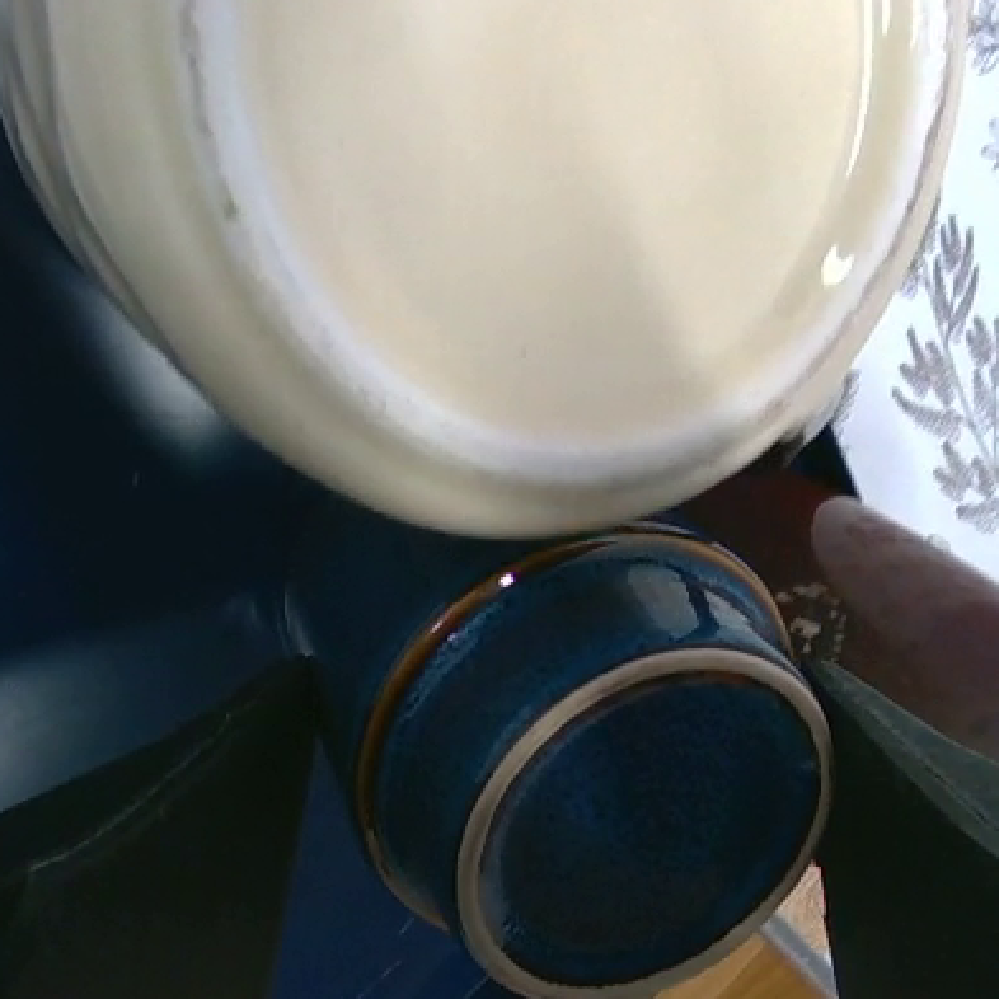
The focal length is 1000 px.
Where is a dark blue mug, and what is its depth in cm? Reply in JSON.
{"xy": [575, 725], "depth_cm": 10.5}
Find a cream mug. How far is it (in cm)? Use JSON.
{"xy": [524, 230], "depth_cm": 8.0}
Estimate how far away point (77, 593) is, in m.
0.15
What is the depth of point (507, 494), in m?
0.09
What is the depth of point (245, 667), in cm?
17.3
